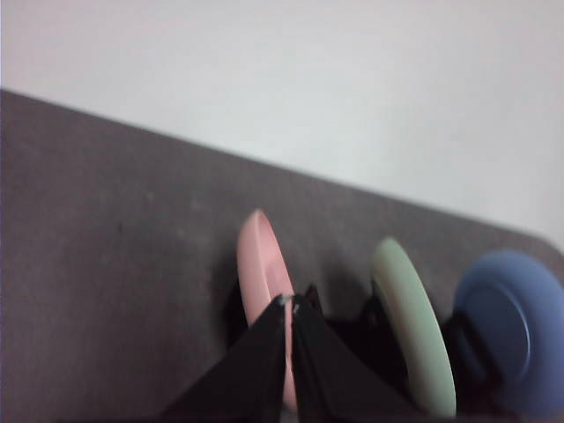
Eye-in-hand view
[request] Are the gripper fingertips closer than 310 millimetres to the pink plate at column 262, row 291? Yes or no?
[reply] Yes.
[request] How big is the gap between the gripper tips and the green plate at column 412, row 326, in millimeters? Roughly is fine. Spell it out.
[reply] Two hundred seventy-five millimetres.
